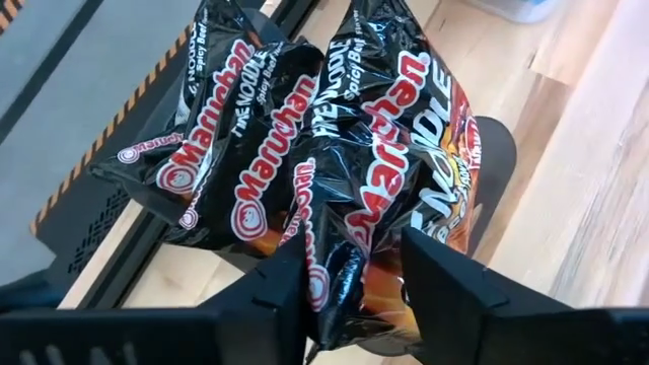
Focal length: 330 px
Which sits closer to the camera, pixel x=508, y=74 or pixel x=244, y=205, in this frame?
pixel x=244, y=205

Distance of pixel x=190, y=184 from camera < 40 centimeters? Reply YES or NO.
YES

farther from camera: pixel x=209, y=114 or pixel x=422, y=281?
pixel x=209, y=114

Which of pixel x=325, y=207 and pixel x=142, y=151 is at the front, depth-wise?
pixel x=325, y=207

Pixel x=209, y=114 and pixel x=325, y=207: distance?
11.4 centimeters

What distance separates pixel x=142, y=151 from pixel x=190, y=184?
3.2 centimeters

